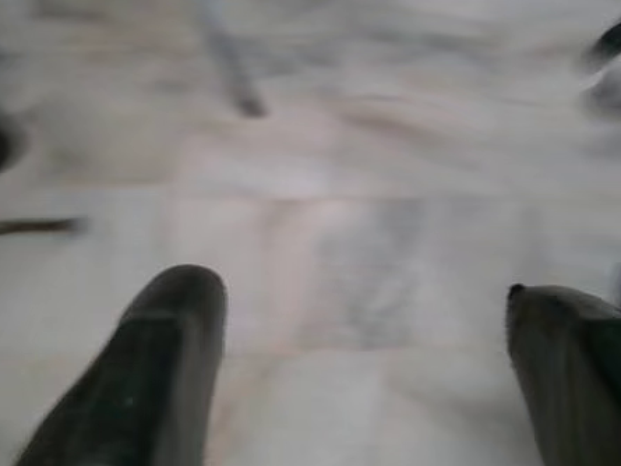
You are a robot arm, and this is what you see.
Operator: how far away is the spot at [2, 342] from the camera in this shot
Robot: approximately 33.0 inches
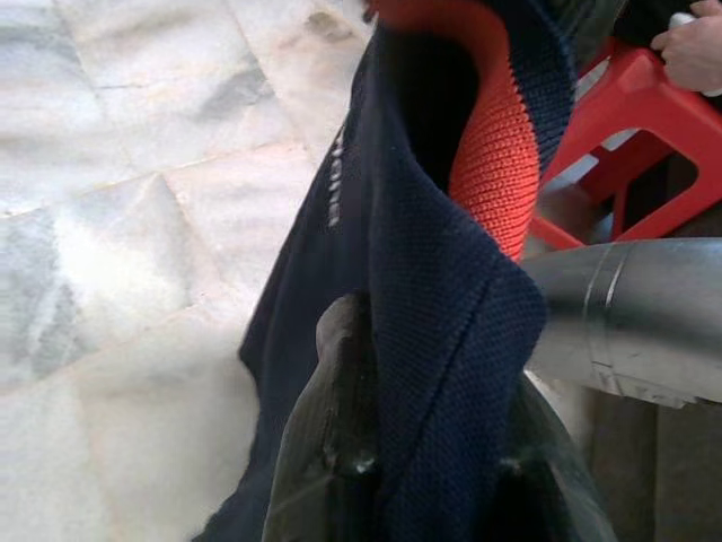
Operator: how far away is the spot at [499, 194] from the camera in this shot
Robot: approximately 2.6 inches
